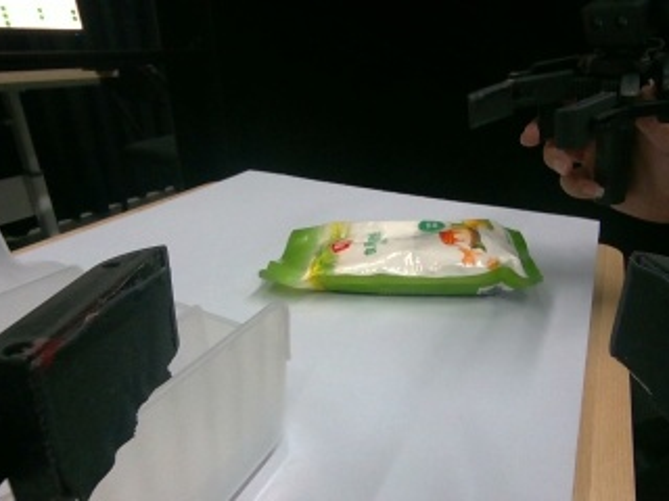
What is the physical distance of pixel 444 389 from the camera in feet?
0.882

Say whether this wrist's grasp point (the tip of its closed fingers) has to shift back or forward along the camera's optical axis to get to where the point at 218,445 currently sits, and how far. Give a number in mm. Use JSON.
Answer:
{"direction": "forward", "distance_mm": 64}

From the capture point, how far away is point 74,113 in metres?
2.189

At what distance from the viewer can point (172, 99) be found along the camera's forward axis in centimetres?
143.6

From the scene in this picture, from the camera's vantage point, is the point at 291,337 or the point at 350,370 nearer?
the point at 350,370

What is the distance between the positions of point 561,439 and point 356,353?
129mm

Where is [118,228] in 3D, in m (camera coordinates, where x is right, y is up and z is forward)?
(-0.243, 0.025, 0.515)

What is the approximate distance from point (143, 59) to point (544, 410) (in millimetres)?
1405

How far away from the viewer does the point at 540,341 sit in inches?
12.23

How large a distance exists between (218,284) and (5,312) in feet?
0.529

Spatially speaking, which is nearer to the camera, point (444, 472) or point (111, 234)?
point (444, 472)

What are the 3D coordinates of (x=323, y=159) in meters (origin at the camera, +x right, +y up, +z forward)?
(-0.026, 0.212, 1.058)

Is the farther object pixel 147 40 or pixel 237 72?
pixel 147 40

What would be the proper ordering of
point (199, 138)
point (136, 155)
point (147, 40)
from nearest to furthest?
point (199, 138) < point (136, 155) < point (147, 40)

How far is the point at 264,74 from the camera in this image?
1107 millimetres

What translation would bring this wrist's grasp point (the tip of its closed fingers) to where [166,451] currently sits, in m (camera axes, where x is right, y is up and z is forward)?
(-0.069, -0.059, 0.036)

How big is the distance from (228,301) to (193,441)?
0.210 meters

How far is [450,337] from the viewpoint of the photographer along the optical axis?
31.8 centimetres

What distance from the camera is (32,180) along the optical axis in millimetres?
1638

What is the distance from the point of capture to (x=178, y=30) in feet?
4.247

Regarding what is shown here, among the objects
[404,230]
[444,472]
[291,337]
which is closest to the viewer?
[444,472]

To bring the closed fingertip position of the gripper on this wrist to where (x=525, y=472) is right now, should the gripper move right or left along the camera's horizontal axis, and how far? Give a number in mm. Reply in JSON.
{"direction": "right", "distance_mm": 78}

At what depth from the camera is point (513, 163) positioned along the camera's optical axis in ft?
2.545

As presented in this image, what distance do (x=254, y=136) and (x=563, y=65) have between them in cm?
97.1

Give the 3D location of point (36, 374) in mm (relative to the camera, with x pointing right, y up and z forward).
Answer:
(-37, -15, 57)

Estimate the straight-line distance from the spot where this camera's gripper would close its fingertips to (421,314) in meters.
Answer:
0.242

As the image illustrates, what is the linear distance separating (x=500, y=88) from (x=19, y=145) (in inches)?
68.73
